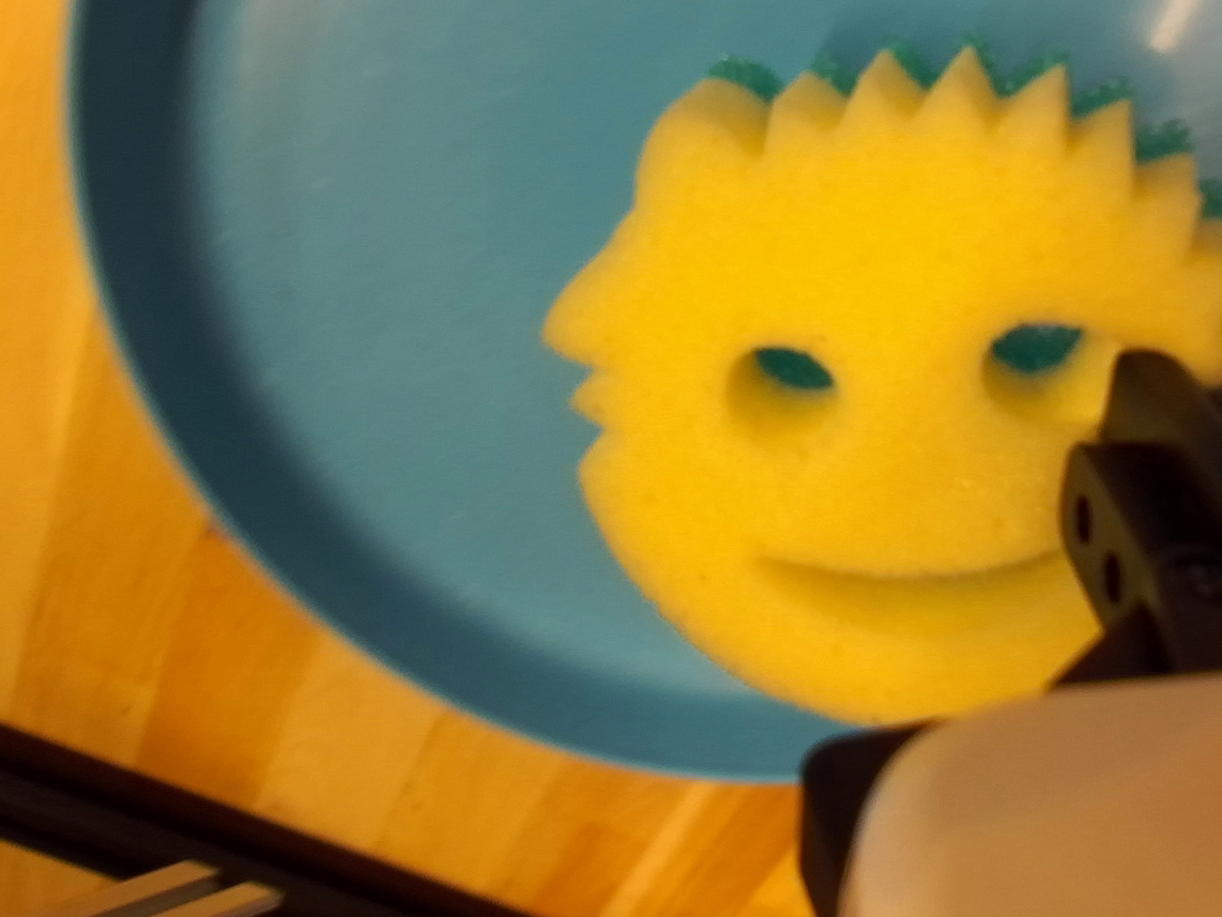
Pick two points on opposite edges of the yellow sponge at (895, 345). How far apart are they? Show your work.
Physical span ~ 9.8 cm
Edges: (711, 655), (1060, 68)
Apparent span = sqrt((1060 - 711)**2 + (655 - 68)**2) = 683 px
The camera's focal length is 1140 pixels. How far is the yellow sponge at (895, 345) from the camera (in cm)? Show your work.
Distance = focal length * physical span / apparent span = 1140 * 9.8 / 683 = 16.4 cm
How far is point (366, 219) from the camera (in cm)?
22.7
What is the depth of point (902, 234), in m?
0.145
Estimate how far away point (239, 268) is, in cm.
23.3
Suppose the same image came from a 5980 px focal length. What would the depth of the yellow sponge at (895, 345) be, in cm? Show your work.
Distance = focal length * physical span / apparent span = 5980 * 9.8 / 683 = 85.8 cm
